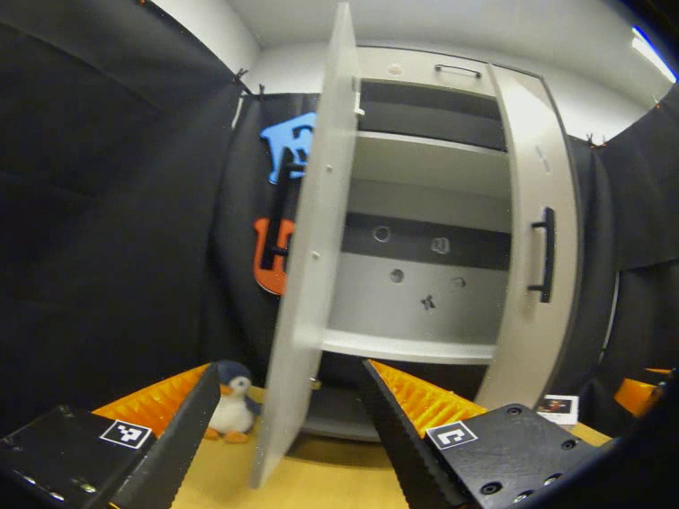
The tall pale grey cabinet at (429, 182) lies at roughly 27.2in from the camera.
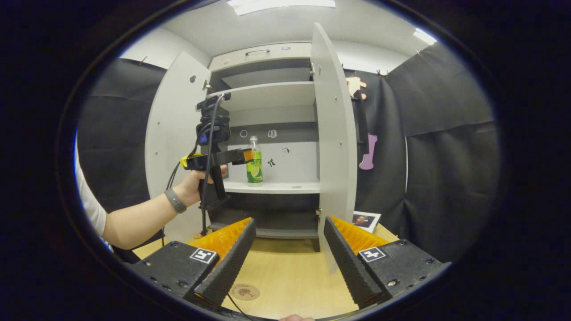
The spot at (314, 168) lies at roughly 26.9in from the camera.
